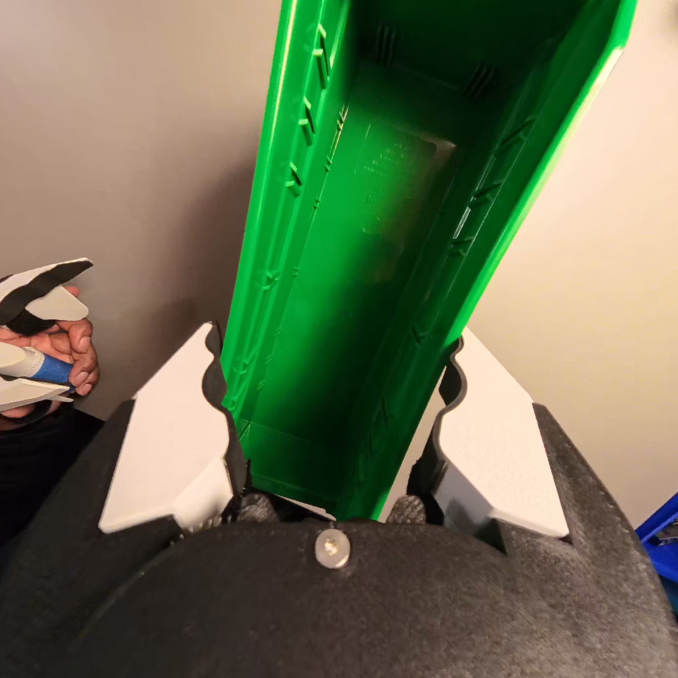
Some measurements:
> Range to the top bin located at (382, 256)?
Somewhere near 196 millimetres.
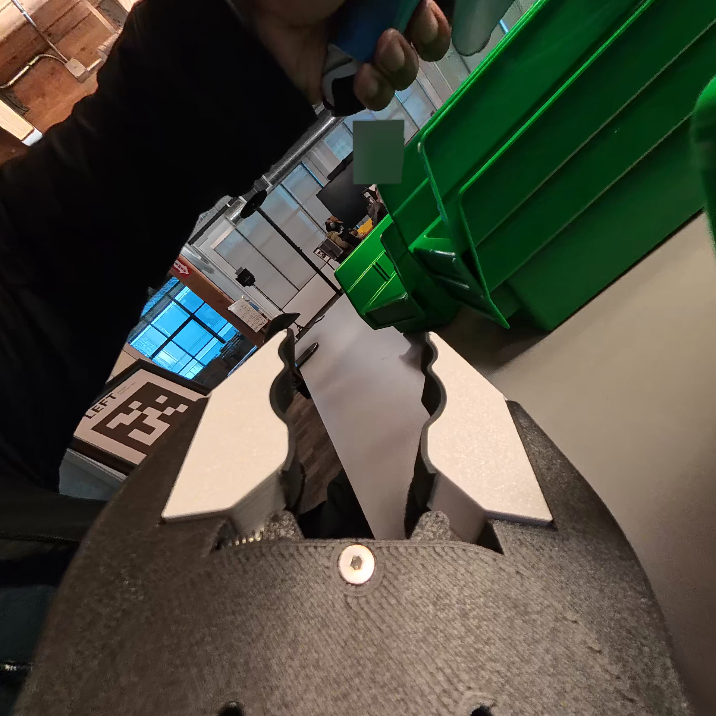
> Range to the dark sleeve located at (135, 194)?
Somewhere near 225 millimetres.
